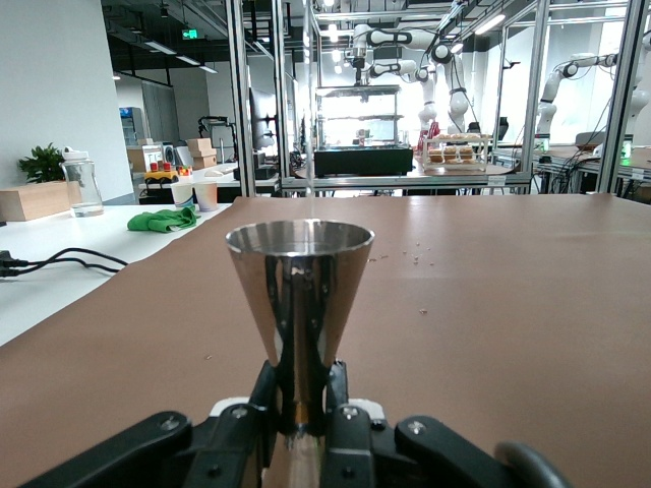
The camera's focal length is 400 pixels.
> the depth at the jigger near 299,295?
Depth: 112 mm.
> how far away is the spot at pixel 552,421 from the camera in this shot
299 mm, roughly.
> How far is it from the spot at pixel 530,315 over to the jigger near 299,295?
Somewhere around 438 mm.
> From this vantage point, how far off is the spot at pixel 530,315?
I'd estimate 466 mm.
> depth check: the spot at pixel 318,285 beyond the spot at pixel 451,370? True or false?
false
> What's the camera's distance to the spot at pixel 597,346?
Depth: 397 mm.
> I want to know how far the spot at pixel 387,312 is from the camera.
The spot at pixel 387,312 sits about 487 mm away.
